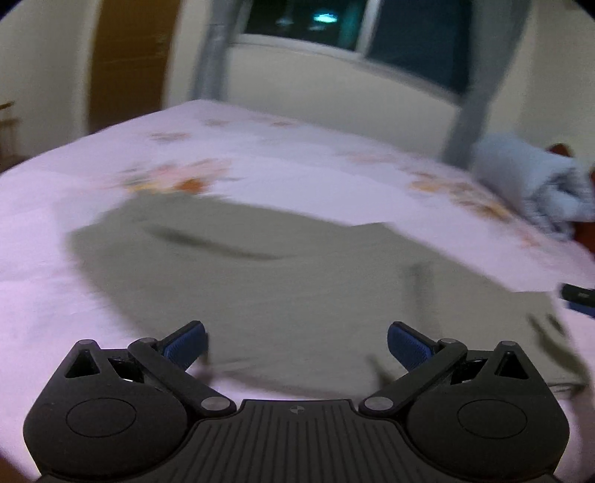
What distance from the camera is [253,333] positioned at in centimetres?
19.4

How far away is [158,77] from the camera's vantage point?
1415 mm

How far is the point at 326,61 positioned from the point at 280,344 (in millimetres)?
1754

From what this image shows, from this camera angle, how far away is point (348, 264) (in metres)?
0.283

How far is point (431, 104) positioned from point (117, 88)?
221.3 cm

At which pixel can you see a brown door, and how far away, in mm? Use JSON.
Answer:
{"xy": [126, 60], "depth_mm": 1316}

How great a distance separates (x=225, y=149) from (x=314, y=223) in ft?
1.207

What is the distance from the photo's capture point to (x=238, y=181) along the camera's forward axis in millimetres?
442

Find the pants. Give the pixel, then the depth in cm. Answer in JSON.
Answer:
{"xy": [282, 282], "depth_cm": 24.3}

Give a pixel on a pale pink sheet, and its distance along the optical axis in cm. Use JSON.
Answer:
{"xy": [297, 178], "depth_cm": 49.4}

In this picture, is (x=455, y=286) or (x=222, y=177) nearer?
(x=455, y=286)

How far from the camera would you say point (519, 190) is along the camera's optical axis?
757mm

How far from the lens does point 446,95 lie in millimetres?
1415

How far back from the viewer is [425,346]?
102 millimetres

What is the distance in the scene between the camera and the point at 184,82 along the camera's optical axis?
1442mm

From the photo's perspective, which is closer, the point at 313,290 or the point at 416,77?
the point at 313,290

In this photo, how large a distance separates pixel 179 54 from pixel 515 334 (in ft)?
6.780

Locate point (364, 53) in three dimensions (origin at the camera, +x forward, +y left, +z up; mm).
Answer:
(1370, -417, 1287)

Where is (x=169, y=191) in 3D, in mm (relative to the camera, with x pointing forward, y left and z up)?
(379, 194, 100)

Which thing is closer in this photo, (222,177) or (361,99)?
(222,177)
